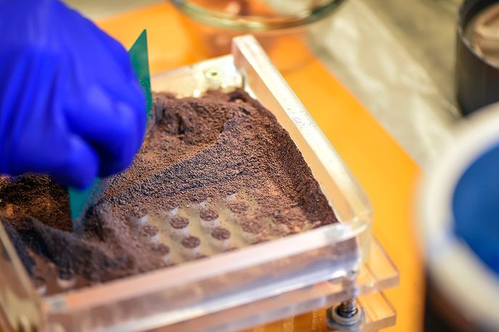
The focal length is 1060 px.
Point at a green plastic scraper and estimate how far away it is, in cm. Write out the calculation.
Position in the image: (97, 185)
Endpoints: (75, 230), (146, 31)
Size in pixels = √((146 − 75)² + (230 − 31)²) = 211 px
Real size ≈ 9.5 cm
Distance = focal length × real size / size in pixels = 1060 × 9.5 / 211 = 47.7 cm
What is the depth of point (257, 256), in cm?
43.2
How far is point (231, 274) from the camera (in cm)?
43.4
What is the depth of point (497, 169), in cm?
35.5
